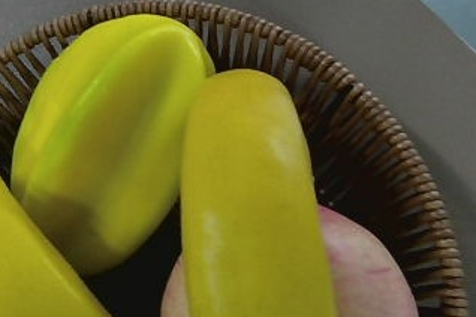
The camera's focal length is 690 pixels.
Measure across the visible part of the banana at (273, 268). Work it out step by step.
Real span ≈ 3.7 cm
Edge pixels: (187, 280), (326, 262)
Span in pixels = sqrt((326 - 187)^2 + (280 - 262)^2) = 140 px
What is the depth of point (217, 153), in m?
0.191
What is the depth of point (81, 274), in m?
0.253
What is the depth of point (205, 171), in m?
0.189
